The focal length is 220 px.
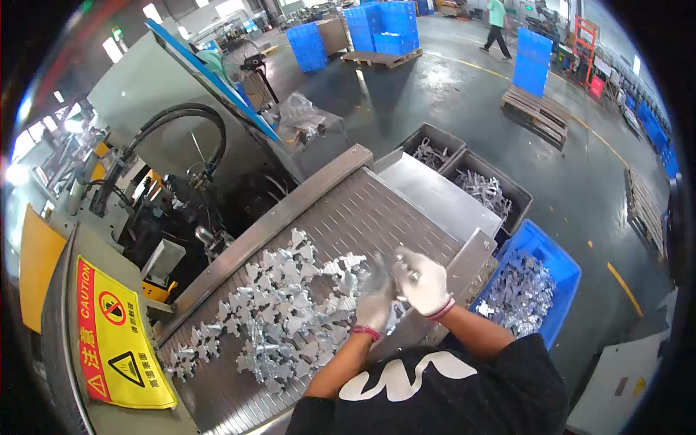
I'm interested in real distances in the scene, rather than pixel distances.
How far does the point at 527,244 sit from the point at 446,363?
28.66 inches

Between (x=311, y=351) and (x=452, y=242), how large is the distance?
55.0cm

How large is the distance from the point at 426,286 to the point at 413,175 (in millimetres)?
831

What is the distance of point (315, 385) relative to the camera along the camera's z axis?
1.187 ft

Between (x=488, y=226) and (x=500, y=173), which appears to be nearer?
(x=488, y=226)

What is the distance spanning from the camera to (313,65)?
315.7cm

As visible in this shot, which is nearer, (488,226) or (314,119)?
(488,226)

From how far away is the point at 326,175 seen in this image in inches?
33.53

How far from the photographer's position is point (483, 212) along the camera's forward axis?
3.081ft

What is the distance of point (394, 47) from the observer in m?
2.946

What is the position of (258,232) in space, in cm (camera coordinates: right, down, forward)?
(-32.1, 0.9, 77.3)

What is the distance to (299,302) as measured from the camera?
626mm

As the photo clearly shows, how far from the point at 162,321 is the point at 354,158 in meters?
1.118

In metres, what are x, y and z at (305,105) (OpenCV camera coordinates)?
(-0.281, -0.887, 1.384)

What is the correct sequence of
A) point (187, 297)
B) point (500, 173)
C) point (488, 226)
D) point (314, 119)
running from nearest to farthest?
point (187, 297)
point (488, 226)
point (500, 173)
point (314, 119)

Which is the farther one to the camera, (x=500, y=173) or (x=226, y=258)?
(x=500, y=173)

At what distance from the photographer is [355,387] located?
30.8 centimetres

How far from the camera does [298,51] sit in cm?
299.4

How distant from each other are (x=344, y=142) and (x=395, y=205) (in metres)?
0.793

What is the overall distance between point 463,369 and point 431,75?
3.867 m

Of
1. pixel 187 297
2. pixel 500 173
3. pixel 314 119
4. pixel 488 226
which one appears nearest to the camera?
pixel 187 297

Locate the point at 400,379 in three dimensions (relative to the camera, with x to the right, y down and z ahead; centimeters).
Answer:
(9.4, 25.4, 30.8)

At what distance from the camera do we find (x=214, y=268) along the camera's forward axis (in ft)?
2.385
